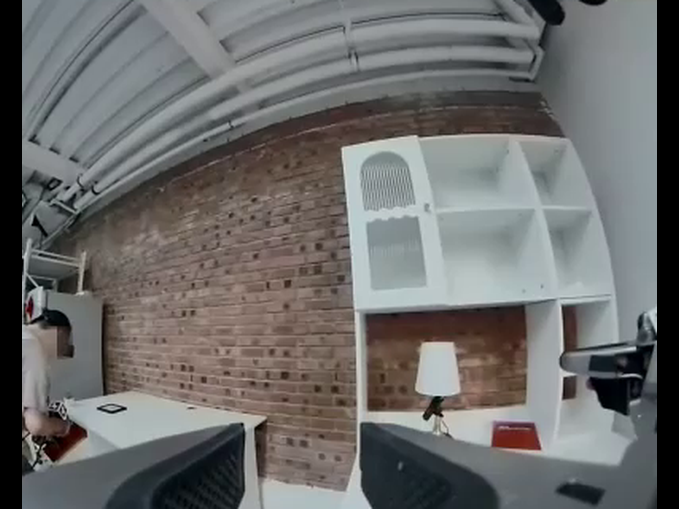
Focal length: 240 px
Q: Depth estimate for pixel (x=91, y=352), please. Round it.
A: 1.2 m
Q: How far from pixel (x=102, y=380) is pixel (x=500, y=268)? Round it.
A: 2.8 m
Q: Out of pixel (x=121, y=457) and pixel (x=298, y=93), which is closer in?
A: Pixel (x=121, y=457)
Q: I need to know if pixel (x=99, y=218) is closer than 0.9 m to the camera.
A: No
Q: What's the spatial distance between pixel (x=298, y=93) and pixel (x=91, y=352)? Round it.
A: 2.4 m
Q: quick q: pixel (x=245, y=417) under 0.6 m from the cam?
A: No
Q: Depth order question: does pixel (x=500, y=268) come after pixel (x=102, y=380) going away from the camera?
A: No
